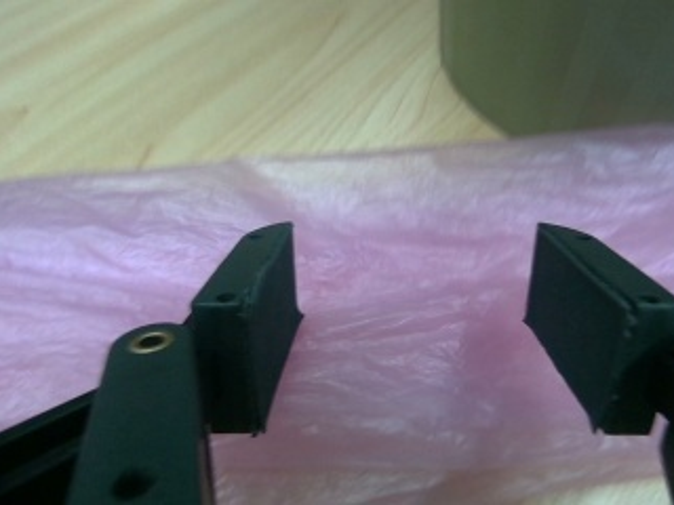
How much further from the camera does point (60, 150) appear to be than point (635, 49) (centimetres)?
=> 6.1 cm.
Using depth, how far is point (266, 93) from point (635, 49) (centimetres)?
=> About 13.4 cm.
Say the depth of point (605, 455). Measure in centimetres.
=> That's 10.8 cm.
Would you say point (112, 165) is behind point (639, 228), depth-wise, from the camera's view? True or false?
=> true
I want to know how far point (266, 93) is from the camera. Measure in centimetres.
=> 19.2 cm, roughly.
